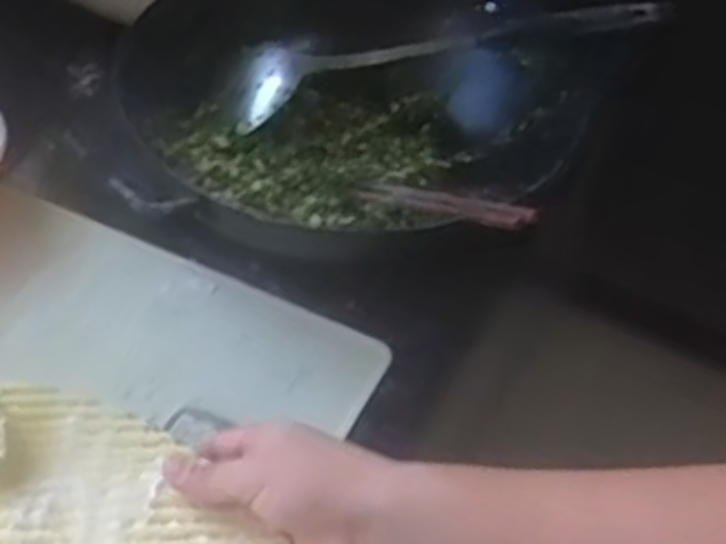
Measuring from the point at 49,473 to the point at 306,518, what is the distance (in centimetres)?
12.6

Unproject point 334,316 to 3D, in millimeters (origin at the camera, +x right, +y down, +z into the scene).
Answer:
(-21, 31, 726)

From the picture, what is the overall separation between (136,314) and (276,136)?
18.3 centimetres

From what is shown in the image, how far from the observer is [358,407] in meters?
0.682

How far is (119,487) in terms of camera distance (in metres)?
0.481

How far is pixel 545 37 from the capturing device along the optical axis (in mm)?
802

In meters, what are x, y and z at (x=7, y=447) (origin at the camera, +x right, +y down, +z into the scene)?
(-0.167, 0.082, 0.478)

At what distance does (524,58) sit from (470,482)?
46.3 cm

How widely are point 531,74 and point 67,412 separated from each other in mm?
478

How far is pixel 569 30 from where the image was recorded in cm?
79.8

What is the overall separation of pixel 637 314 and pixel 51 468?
113.4 cm

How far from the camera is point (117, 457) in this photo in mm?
489

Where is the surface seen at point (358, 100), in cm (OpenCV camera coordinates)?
(-0.5, -14.3, 86.2)

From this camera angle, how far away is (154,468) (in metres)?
0.487

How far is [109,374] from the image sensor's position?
2.282 ft

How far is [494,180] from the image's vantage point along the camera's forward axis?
32.66 inches

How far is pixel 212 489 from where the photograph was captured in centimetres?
47.4
